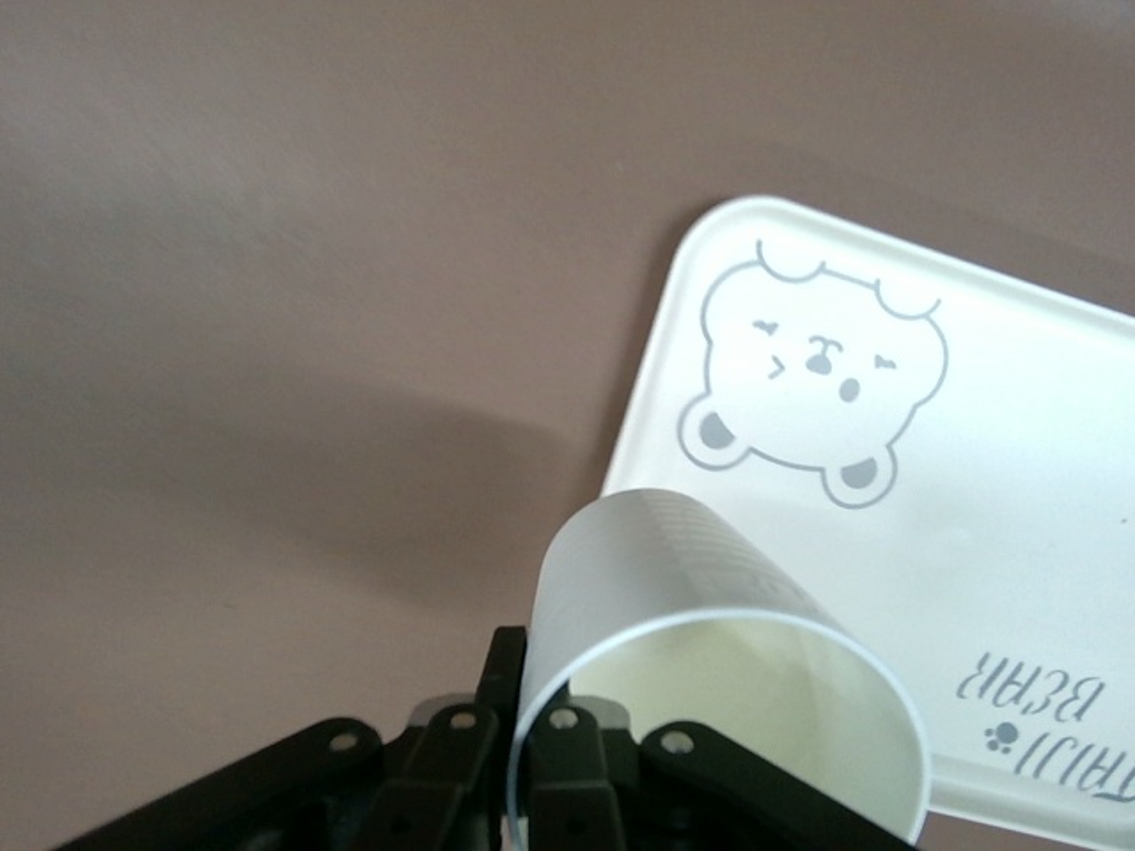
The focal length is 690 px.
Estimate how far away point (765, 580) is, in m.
0.15
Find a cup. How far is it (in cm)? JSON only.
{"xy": [664, 616], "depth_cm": 12.4}
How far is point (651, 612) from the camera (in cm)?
12.6
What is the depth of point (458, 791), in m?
0.09
